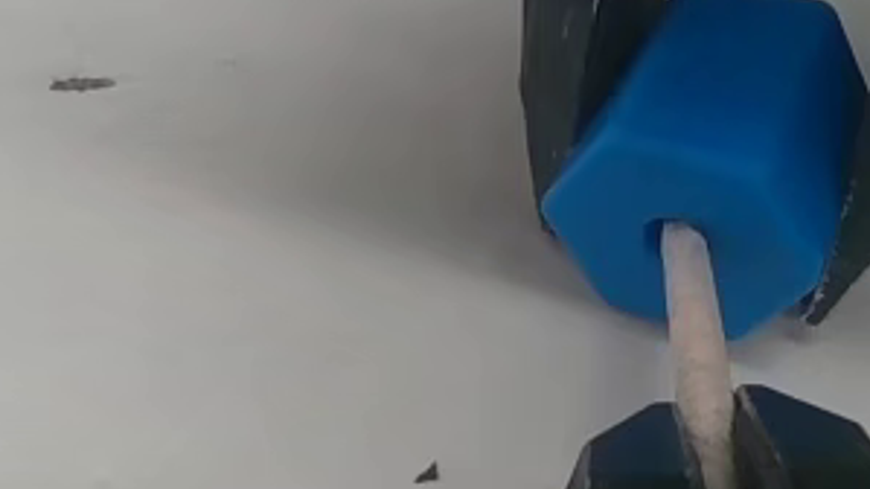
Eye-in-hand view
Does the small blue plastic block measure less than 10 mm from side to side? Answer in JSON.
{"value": false}
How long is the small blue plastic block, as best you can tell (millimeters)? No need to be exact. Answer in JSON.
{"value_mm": 39}
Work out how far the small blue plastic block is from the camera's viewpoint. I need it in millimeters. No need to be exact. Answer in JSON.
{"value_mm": 111}
